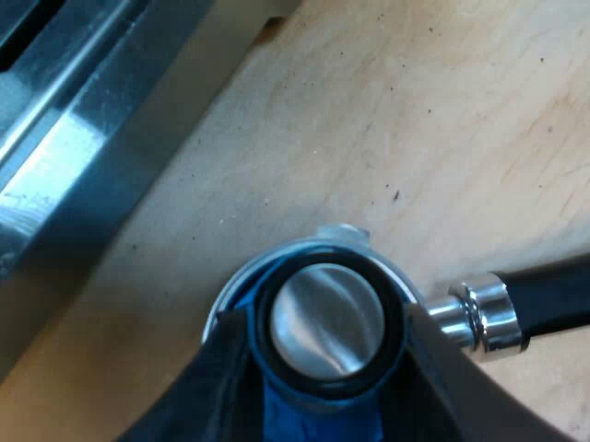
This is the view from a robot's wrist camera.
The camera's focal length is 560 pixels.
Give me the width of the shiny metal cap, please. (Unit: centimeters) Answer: approx. 1.8 centimeters
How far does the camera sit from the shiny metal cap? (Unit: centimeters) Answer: approx. 8.9 centimeters
